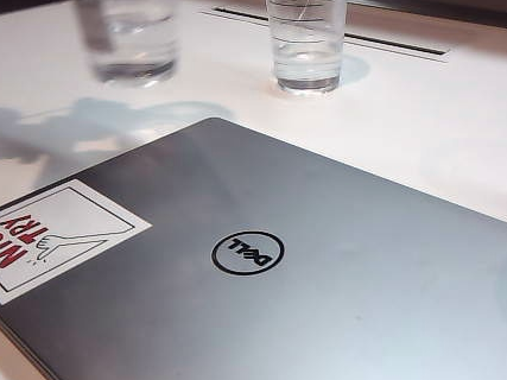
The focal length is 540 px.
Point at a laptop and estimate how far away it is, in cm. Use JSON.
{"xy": [222, 285], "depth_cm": 27.3}
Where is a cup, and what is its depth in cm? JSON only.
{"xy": [304, 5], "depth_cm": 47.7}
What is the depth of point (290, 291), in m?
0.27
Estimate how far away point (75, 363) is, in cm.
23.7
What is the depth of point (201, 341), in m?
0.24
